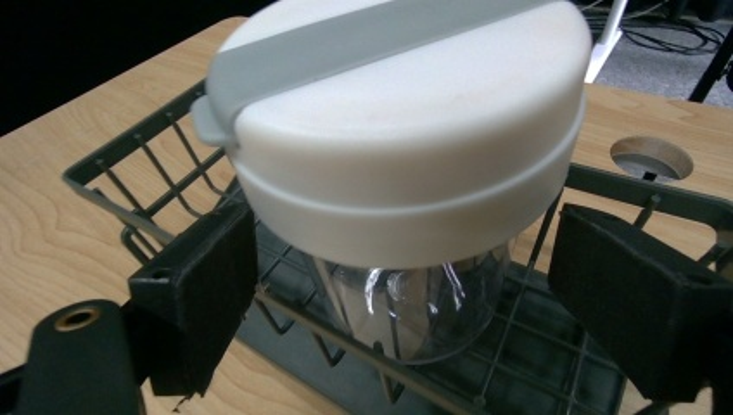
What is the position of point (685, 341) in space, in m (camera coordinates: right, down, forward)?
(0.053, 0.022, 0.062)

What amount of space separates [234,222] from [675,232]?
25.8 cm

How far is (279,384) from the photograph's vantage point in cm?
19.1

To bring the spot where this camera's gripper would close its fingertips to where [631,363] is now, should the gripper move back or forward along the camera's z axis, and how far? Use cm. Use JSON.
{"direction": "back", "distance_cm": 4.2}

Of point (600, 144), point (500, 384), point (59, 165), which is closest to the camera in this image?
point (500, 384)

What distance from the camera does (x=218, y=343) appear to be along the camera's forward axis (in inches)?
2.98

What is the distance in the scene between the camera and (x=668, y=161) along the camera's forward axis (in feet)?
0.902

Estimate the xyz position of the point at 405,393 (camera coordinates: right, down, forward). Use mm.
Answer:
(17, 82, 165)

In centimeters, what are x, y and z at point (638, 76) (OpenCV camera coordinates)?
(98.2, -46.9, 134.2)

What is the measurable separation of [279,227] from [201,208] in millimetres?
230

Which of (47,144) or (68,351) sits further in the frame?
(47,144)

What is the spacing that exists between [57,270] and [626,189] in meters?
0.333

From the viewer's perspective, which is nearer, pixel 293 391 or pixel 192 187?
pixel 293 391

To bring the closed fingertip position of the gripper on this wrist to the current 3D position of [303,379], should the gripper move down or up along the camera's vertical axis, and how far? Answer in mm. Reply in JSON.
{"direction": "down", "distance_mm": 76}

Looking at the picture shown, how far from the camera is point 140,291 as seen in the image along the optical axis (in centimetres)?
6.2

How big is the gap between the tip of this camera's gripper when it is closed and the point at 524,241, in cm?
14.8

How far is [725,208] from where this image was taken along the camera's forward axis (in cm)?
10.9

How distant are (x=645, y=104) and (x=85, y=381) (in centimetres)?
38.7

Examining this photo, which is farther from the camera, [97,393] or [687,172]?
[687,172]

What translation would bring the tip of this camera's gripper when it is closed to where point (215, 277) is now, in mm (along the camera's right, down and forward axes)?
(-38, 7, -39)

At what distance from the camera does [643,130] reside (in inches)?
11.26

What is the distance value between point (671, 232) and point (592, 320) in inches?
7.79

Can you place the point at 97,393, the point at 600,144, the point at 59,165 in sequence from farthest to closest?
the point at 59,165 > the point at 600,144 > the point at 97,393

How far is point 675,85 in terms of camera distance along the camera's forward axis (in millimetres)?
1289

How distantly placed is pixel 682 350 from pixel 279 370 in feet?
0.577

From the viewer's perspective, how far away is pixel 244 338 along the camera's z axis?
196 millimetres

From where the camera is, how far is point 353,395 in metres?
0.169
